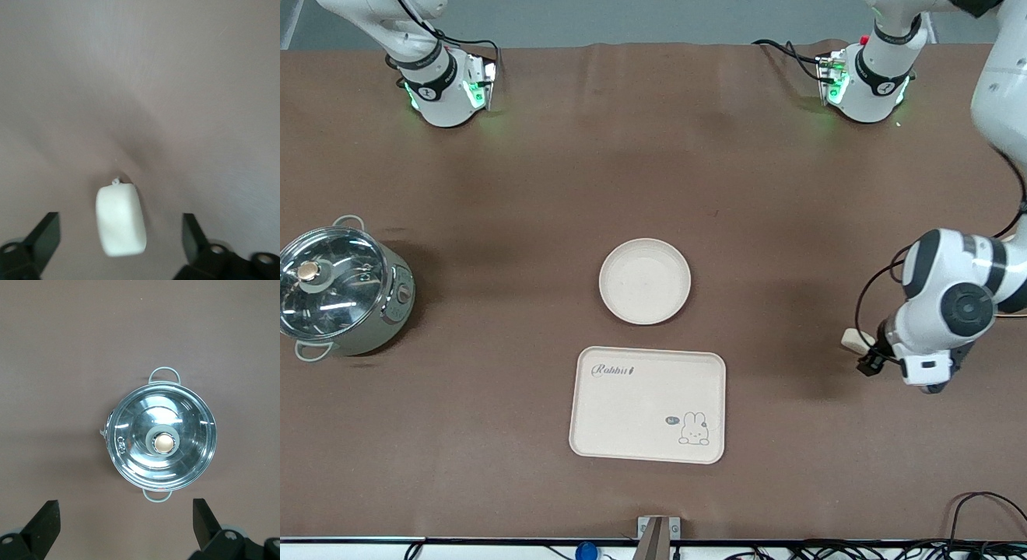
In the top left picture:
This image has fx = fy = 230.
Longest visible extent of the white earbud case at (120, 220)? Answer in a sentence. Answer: The length of the white earbud case at (120, 220) is about 6.9 cm.
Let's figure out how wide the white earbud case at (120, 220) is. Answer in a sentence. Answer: The true width of the white earbud case at (120, 220) is 4.3 cm.
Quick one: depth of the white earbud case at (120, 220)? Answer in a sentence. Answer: The camera sees the white earbud case at (120, 220) at a depth of 19.7 cm.
